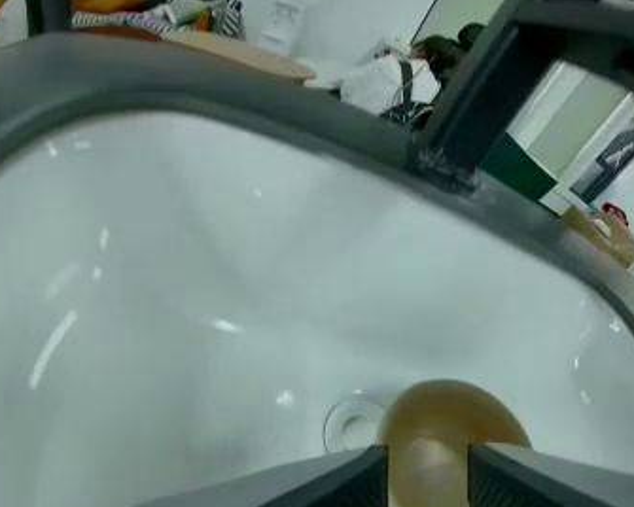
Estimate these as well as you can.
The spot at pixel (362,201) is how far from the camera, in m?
0.176
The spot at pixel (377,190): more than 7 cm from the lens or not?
yep
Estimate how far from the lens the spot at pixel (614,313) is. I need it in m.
0.164
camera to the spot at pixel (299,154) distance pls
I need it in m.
0.172
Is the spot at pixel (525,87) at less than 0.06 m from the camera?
nope
